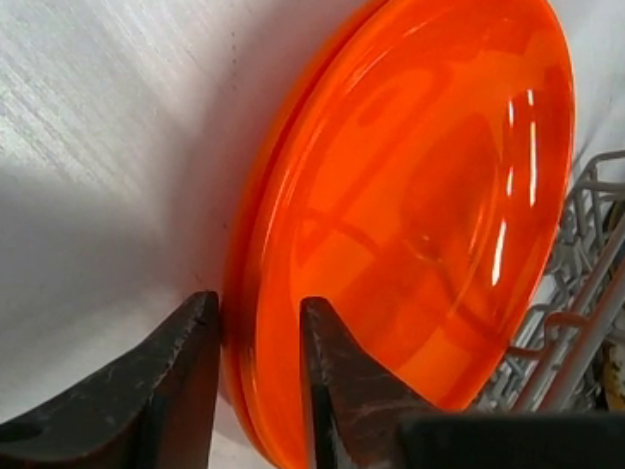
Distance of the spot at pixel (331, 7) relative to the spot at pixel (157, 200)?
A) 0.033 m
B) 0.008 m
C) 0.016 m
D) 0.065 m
D
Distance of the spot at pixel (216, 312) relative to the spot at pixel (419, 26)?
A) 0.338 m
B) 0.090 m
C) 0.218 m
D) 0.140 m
B
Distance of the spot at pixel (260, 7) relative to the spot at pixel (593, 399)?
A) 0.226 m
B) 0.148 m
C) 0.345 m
C
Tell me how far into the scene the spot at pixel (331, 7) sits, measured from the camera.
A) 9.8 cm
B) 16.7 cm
B
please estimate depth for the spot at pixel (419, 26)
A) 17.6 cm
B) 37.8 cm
A
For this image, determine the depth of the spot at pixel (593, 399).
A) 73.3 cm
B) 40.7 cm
B
